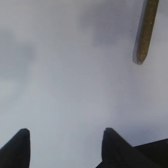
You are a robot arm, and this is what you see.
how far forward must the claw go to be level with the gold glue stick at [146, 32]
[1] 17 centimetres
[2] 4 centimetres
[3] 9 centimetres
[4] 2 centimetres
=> [1] 17 centimetres
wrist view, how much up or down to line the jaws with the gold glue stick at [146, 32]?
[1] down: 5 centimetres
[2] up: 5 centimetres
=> [2] up: 5 centimetres
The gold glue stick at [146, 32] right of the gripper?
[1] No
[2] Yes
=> [2] Yes
